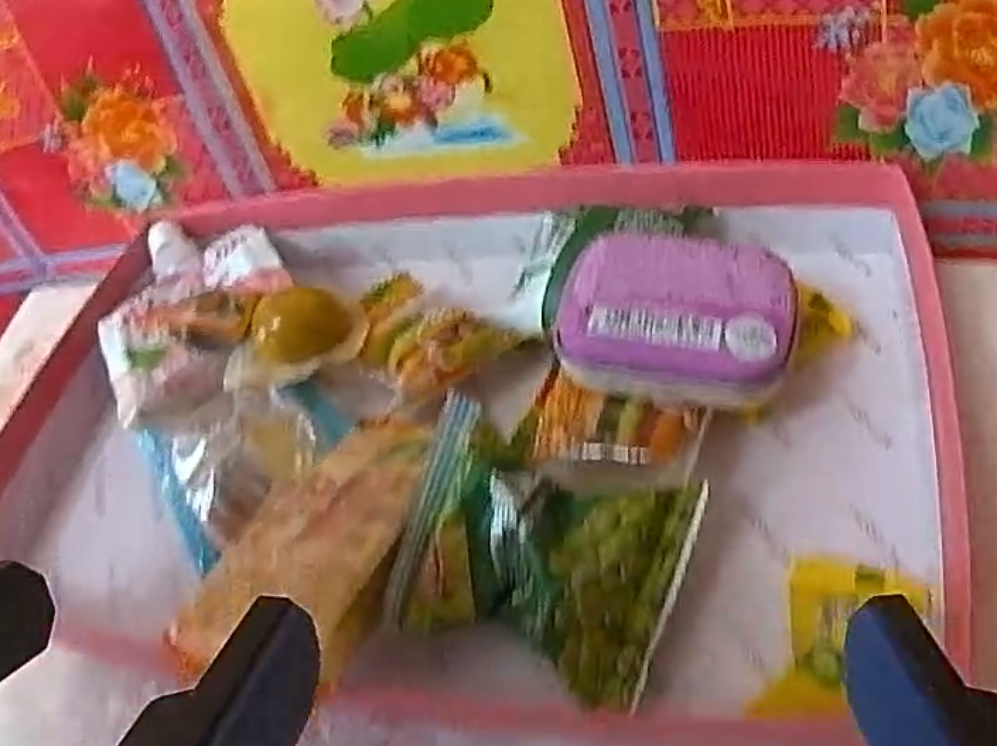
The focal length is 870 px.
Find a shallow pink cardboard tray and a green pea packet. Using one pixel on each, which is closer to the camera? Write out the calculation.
Shallow pink cardboard tray: pixel (854, 458), depth ≈ 21.6 cm
Green pea packet: pixel (580, 574), depth ≈ 17.6 cm
Depths: 17.6 < 21.6
Answer: green pea packet
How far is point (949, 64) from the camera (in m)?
0.223
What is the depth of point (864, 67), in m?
0.230
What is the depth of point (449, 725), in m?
0.186
